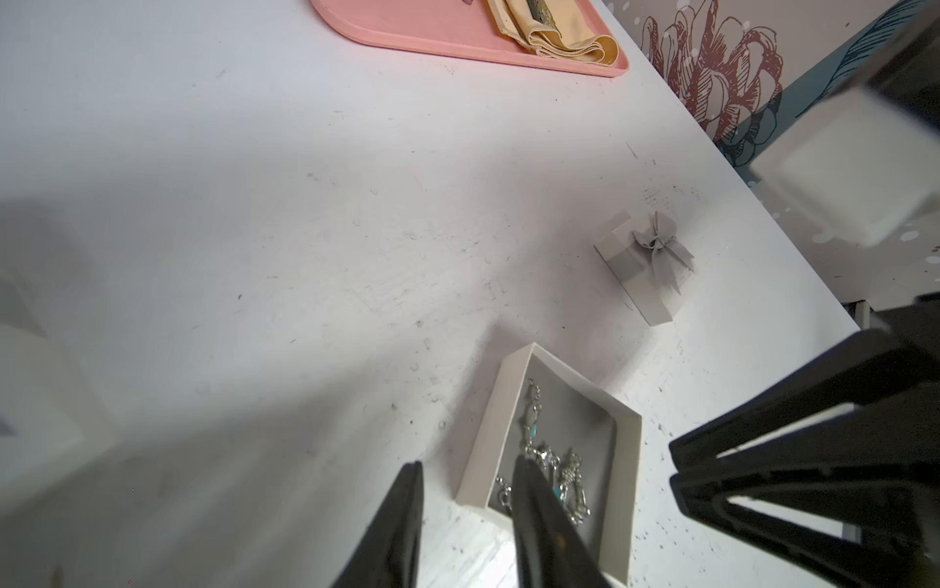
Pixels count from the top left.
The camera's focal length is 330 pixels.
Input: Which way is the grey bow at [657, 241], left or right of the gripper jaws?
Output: The grey bow at [657, 241]? right.
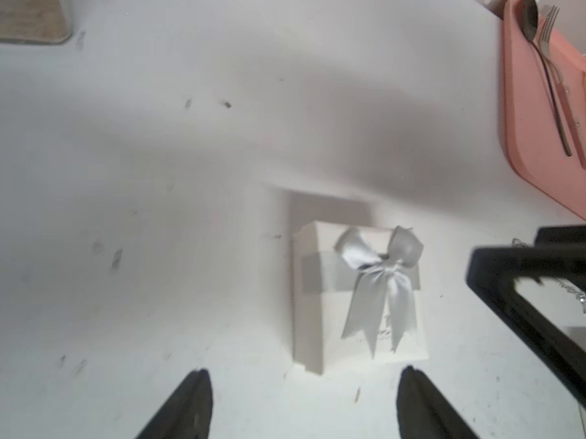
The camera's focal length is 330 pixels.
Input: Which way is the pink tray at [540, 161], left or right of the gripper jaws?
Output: The pink tray at [540, 161]? right.
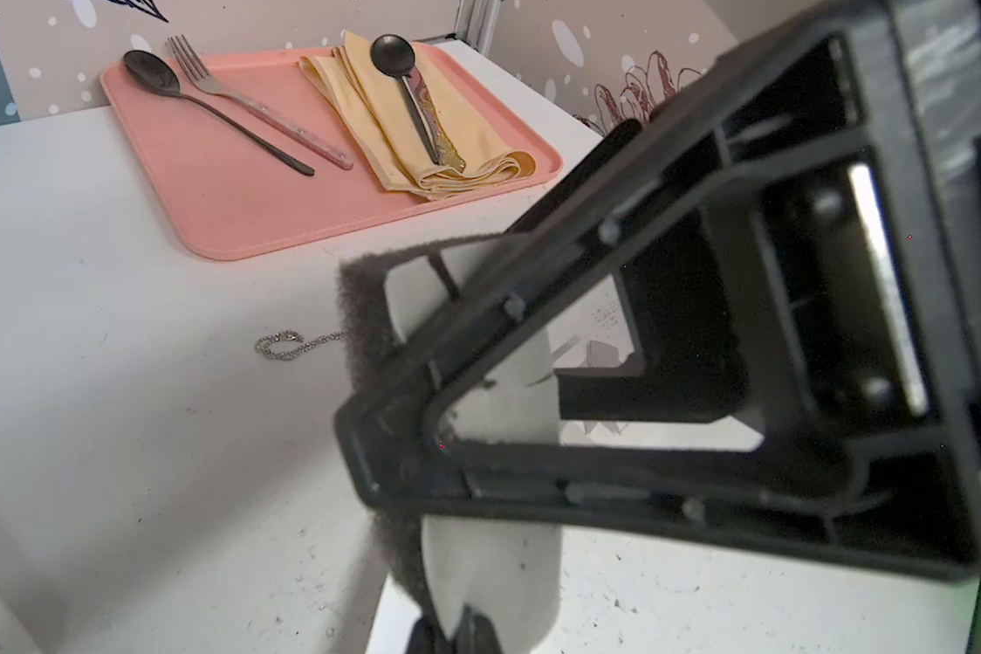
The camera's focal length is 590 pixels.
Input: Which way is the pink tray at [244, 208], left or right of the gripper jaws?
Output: The pink tray at [244, 208]? left.
